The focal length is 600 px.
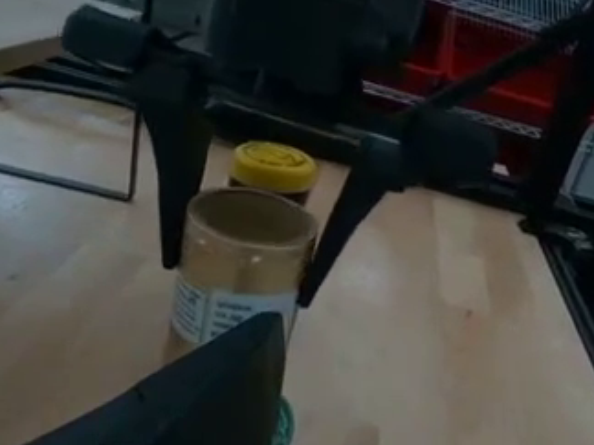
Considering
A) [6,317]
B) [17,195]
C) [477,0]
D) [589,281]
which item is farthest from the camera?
[477,0]

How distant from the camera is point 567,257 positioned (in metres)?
0.64

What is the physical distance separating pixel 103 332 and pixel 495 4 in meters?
1.77

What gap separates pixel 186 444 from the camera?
70mm

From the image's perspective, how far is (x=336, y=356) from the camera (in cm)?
38.1

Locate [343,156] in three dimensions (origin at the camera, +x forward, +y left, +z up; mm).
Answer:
(697, -56, 77)

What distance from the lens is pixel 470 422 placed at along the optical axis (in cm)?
34.8

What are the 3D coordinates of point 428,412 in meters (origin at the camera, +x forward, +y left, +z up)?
(0.348, -0.079, -0.115)

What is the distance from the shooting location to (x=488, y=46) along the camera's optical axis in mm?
1910

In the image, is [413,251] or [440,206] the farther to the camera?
[440,206]

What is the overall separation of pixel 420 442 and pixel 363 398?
0.04 m

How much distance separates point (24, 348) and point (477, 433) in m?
0.26

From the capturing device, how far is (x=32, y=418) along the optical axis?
299 mm

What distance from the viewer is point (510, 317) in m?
0.47

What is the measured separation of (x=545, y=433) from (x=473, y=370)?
0.205 ft

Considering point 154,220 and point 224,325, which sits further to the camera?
point 154,220

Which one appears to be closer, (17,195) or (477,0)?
(17,195)

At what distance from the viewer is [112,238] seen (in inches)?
17.88

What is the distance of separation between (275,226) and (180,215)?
0.142 ft

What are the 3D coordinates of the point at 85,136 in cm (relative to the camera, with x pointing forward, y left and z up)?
(61.1, 19.9, 8.2)

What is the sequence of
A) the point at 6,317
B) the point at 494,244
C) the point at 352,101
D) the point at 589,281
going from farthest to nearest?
the point at 589,281, the point at 494,244, the point at 6,317, the point at 352,101

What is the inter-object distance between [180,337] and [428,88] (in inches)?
63.21

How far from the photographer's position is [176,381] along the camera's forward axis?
0.08 m
